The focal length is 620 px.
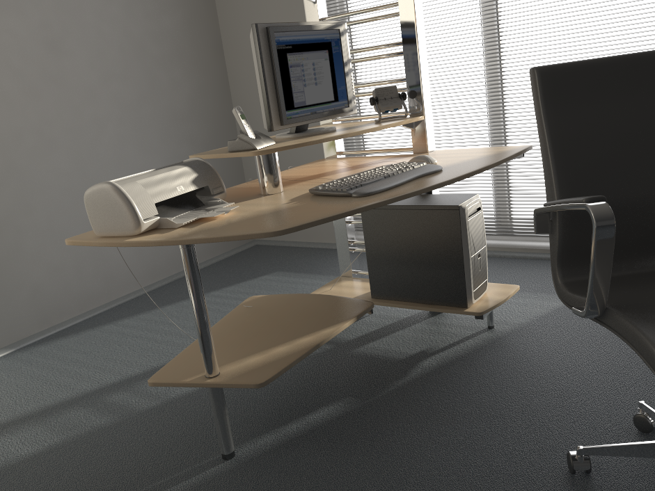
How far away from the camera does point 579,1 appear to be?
296cm

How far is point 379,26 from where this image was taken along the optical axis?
358cm

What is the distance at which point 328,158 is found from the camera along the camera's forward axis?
2878mm

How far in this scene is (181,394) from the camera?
2372 millimetres

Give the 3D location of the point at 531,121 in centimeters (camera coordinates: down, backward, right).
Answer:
(-68, -336, 111)

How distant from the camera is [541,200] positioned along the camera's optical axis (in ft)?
10.9

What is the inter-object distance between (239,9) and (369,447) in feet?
10.2

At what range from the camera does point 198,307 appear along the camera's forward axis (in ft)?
5.83

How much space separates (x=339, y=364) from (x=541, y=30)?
2.05 meters

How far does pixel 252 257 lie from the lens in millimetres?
4175

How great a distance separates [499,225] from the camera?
3.51m

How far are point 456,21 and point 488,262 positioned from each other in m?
1.35

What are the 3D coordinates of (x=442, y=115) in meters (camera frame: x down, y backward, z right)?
(-0.74, -3.51, 0.65)

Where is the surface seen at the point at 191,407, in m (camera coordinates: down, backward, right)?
(0.59, -2.26, -0.50)

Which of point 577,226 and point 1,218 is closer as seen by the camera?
point 577,226

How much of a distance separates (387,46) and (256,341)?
4.54 feet

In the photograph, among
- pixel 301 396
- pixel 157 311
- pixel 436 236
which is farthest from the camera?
pixel 157 311

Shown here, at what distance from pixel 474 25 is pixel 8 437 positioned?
9.43ft

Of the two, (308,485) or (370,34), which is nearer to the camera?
(308,485)

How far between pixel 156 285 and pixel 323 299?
1.75 meters

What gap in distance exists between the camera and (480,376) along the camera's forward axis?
2.20 meters

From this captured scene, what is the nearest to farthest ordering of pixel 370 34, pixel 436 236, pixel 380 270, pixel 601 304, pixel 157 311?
pixel 601 304 → pixel 436 236 → pixel 380 270 → pixel 157 311 → pixel 370 34

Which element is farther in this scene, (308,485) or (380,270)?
(380,270)
